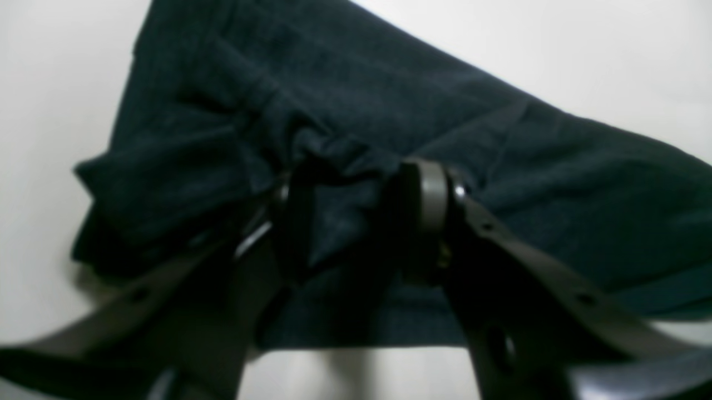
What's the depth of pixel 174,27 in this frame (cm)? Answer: It's 10.7 centimetres away.
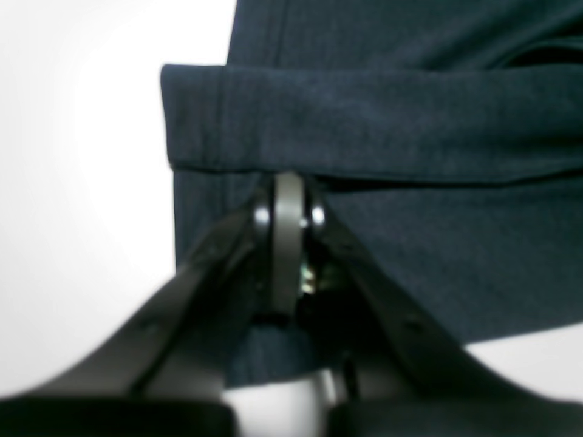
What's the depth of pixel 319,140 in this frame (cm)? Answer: It's 11.6 centimetres away.
